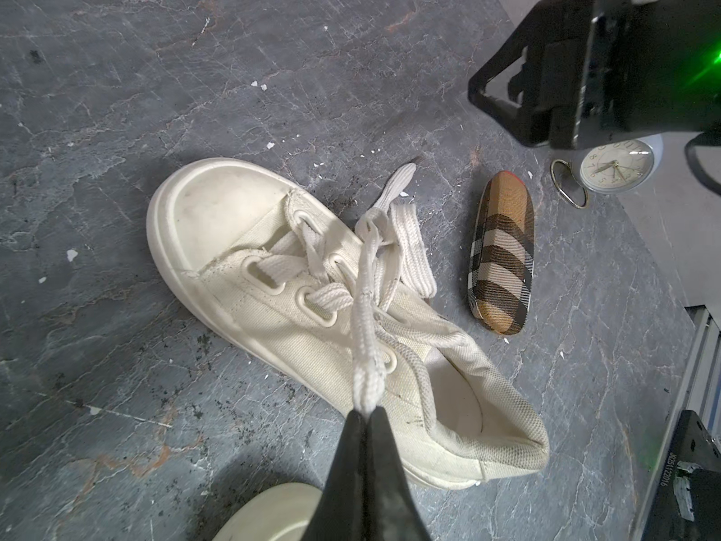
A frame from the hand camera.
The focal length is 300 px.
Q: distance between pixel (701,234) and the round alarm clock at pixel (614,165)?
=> 249 millimeters
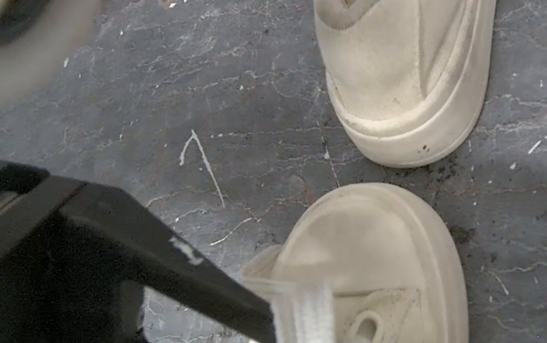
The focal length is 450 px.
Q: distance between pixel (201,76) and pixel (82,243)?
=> 243 millimeters
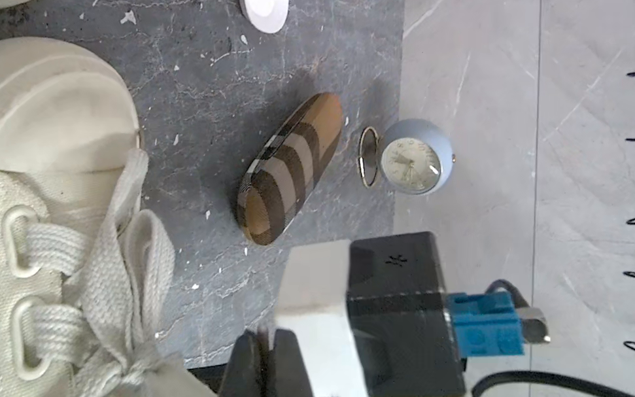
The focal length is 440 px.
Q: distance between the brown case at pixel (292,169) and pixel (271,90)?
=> 74 millimeters
